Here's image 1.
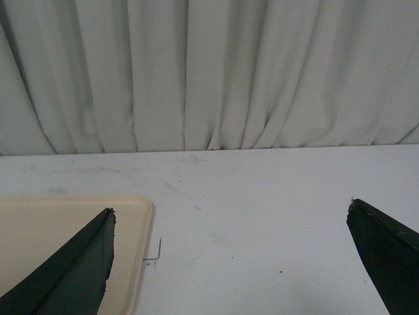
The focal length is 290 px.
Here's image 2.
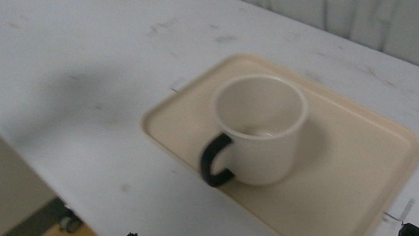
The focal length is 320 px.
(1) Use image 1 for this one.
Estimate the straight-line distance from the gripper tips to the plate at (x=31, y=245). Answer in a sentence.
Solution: Distance is 41.9 cm.
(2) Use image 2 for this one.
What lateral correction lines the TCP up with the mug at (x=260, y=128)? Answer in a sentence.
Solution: That's 3.1 cm to the right.
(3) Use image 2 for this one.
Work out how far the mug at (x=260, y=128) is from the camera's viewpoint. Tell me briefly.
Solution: Close to 41.0 cm.
